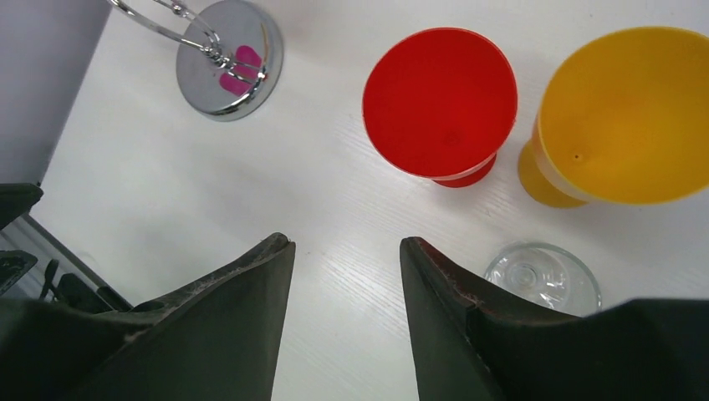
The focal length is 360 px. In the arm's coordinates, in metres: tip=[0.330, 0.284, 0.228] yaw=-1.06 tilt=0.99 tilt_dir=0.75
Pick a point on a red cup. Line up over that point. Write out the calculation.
Red cup: at (439, 102)
Going straight down, the gripper lands at: (425, 233)
Error right in the image ≈ 0.027 m
Error up in the image ≈ 0.093 m
Image right, in the arm's axes = (cos(yaw), sin(yaw)) = (cos(-1.06), sin(-1.06)) = (0.489, -0.872)
Image up, in the arm's axes = (-sin(yaw), cos(yaw)) = (0.872, 0.489)
Move = error right × image right + error up × image up = 0.027 × (0.489, -0.872) + 0.093 × (0.872, 0.489) = (0.094, 0.022) m
New position = tip + move = (0.330, 0.284) + (0.094, 0.022) = (0.424, 0.306) m
Distance to move = √(0.094² + 0.022²) = 0.097 m
Lined up before moving (within 0.02 m)? 0.097 ≥ 0.02, so no
